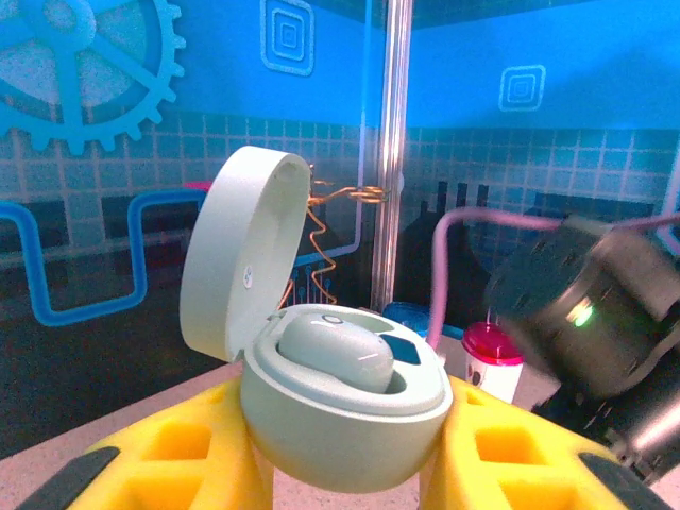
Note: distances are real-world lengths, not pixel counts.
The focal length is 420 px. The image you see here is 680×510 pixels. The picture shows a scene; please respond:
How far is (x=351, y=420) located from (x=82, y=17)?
570mm

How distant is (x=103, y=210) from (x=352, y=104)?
0.498m

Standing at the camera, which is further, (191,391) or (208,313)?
(191,391)

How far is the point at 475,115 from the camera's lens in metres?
0.780

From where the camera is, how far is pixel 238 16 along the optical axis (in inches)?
23.47

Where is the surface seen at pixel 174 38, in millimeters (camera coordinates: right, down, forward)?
(-216, -282, 536)

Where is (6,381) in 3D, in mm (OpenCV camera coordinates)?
(-377, 145, 464)

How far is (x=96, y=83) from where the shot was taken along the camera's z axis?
1.573ft

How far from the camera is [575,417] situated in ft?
0.700

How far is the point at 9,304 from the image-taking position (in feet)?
1.488

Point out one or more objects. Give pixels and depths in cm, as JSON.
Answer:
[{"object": "pale green charging case", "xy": [340, 426], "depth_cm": 6.0}]

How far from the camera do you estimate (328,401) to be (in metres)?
0.061

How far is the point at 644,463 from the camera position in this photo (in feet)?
0.621

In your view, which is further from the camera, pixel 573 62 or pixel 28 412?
pixel 573 62

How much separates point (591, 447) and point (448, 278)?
33.05 inches

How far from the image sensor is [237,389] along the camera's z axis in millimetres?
78

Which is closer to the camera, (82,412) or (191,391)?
(82,412)

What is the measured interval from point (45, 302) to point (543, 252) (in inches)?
20.78
